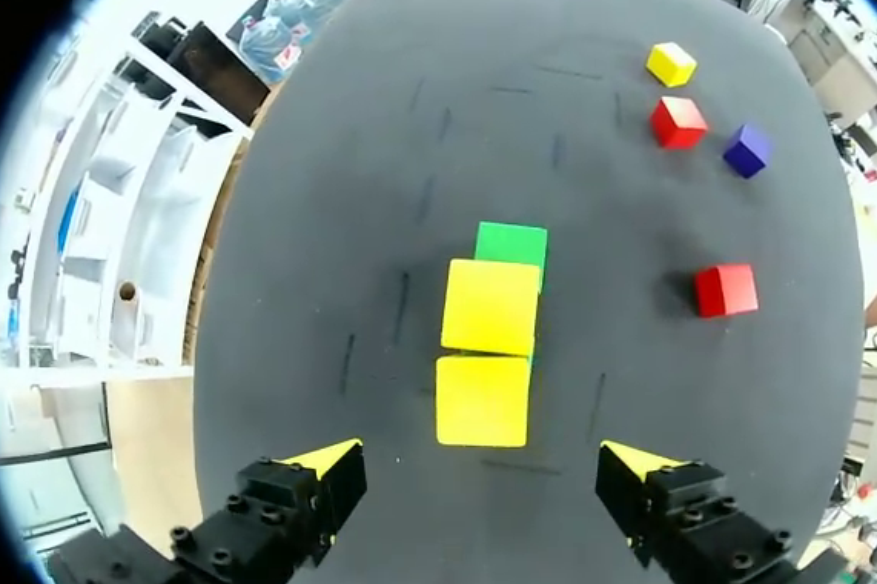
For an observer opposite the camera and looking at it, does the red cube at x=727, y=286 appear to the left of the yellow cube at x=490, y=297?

Yes

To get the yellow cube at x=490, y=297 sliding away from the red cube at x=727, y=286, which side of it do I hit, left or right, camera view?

Right

